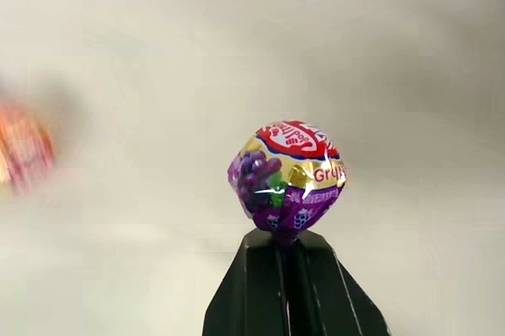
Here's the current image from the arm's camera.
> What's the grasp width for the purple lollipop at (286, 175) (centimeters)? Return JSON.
{"value_cm": 2.6}
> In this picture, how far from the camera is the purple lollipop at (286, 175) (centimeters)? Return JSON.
{"value_cm": 7.5}
